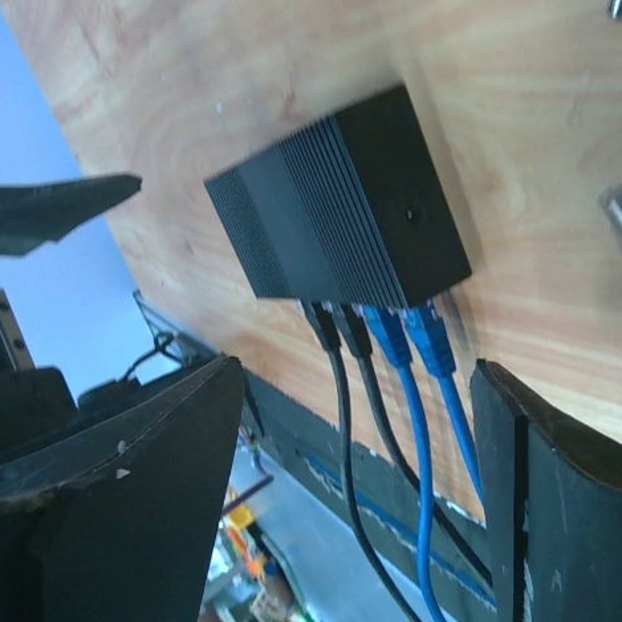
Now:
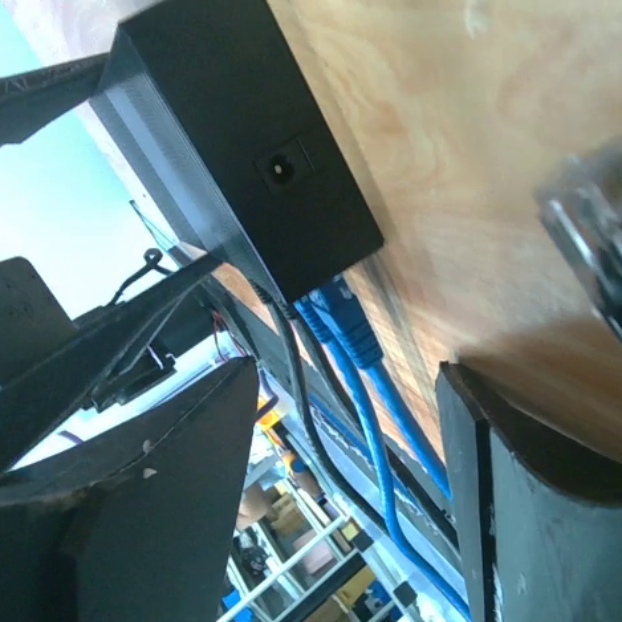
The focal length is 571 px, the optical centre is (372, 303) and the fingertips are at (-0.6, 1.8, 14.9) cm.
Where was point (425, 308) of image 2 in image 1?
[497, 325]
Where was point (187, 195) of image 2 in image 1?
[295, 245]
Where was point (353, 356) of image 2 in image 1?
[434, 366]
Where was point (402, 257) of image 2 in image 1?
[485, 284]
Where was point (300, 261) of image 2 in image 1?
[416, 279]
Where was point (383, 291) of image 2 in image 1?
[458, 319]
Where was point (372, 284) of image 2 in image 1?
[448, 315]
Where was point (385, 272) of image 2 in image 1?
[463, 302]
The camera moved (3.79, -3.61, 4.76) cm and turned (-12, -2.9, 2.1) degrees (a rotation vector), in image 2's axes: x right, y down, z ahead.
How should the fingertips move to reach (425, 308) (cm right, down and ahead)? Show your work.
Same point in image 1: (497, 325)
Lens distortion: small
Corrected for the turn = (497, 325) rotated by (12, 2.9, -2.1) degrees = (528, 199)
Disparity in y = 199 - 308 = -109 px
Pixels from centre = 199 - 303 = -104 px
Depth = (focal length * move down - pixels from centre * move ahead) / disparity = (571 * (-3.61) - (-104) * 4.76) / (-109) = (-2061.31 - (-495.04)) / (-109) = -1566.27 / (-109) = 14.4 cm
Right of the camera = (x - centre x) * depth / focal length = (425 - 372) * 14.4 / 571 = 1.3 cm
Down from the camera = (y - centre y) * depth / focal length = (308 - 303) * 14.4 / 571 = 0.1 cm
From the fingertips = (right, down, depth) - fingertips = (1.3, 0.1, 14.4) - (-0.6, 1.8, 14.9) = (1.9, -1.7, -0.5) cm
Between the fingers? maybe
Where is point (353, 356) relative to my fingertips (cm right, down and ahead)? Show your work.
Same point in image 1: (434, 366)
Lens distortion: small
Corrected for the turn = (434, 366) rotated by (12, 2.9, -2.1) degrees = (464, 243)
Disparity in y = 243 - 356 = -113 px
Pixels from centre = 243 - 303 = -60 px
Depth = (focal length * move down - pixels from centre * move ahead) / disparity = (571 * (-3.61) - (-60) * 4.76) / (-113) = (-2061.31 - (-285.6)) / (-113) = -1775.71 / (-113) = 15.7 cm
Right of the camera = (x - centre x) * depth / focal length = (353 - 372) * 15.7 / 571 = -0.5 cm
Down from the camera = (y - centre y) * depth / focal length = (356 - 303) * 15.7 / 571 = 1.5 cm
From the fingertips = (right, down, depth) - fingertips = (-0.5, 1.5, 15.7) - (-0.6, 1.8, 14.9) = (0.1, -0.3, 0.8) cm
Between the fingers? maybe
